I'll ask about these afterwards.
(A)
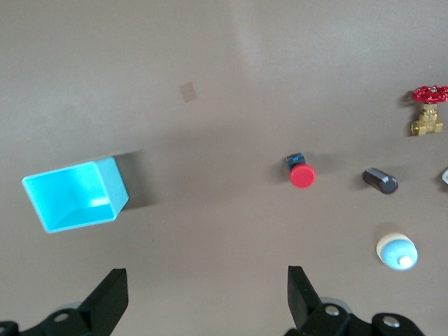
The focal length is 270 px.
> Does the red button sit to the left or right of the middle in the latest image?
right
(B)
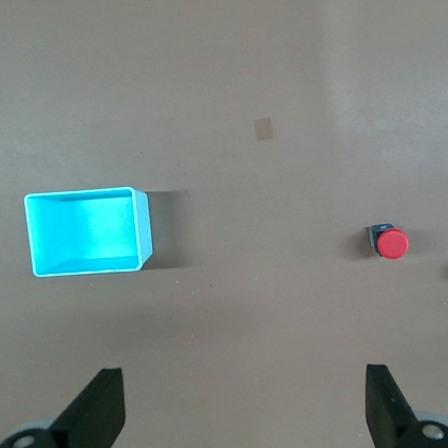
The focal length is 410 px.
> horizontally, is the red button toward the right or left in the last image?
right
